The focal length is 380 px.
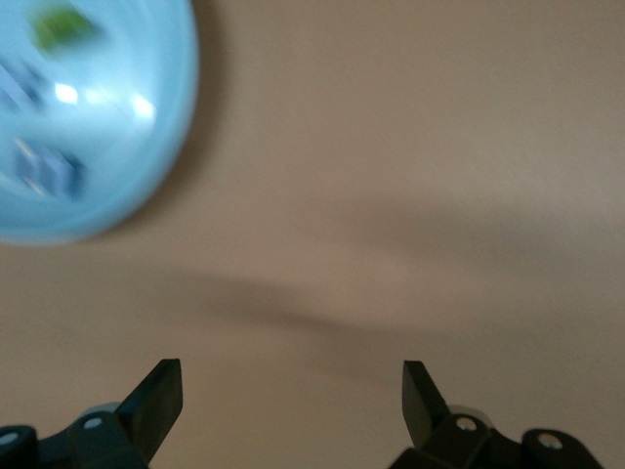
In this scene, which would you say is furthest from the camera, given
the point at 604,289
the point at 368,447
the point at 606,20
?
the point at 368,447

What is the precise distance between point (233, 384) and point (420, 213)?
0.523ft

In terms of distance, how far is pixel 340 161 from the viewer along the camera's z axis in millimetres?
218

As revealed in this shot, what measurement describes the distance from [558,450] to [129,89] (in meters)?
0.243

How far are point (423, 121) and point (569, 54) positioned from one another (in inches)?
3.34

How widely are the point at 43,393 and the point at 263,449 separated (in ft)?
0.496

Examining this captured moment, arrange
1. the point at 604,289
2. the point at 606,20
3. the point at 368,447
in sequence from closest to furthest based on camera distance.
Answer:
the point at 606,20
the point at 604,289
the point at 368,447

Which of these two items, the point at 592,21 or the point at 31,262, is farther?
the point at 31,262

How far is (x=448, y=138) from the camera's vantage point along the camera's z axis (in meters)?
0.213

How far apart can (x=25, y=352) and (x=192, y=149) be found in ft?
0.574

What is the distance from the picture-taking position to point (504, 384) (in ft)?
0.780

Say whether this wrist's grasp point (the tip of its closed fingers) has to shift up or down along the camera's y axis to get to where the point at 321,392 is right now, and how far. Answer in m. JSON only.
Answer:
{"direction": "down", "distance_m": 0.037}

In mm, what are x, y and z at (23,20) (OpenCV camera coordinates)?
(-159, -120, 206)

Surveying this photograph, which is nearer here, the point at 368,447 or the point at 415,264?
the point at 415,264

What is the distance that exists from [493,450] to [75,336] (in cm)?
24.7

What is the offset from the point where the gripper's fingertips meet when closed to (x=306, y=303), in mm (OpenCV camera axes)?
(5, -23, 69)

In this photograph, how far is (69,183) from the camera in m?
0.217

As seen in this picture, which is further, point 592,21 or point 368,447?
point 368,447

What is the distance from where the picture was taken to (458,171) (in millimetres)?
216

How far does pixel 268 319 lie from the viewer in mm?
236

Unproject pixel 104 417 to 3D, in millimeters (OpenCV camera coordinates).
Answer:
(-60, 51, 107)

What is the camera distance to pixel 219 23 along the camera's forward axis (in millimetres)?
207

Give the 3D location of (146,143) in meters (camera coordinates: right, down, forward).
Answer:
(-0.094, -0.053, 0.209)

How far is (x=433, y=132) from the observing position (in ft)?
0.699

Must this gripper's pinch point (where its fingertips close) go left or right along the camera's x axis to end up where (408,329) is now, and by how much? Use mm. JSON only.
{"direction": "right", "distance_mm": 68}

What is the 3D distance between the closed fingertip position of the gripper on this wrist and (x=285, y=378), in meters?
0.083

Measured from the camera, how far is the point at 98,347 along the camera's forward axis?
0.797ft
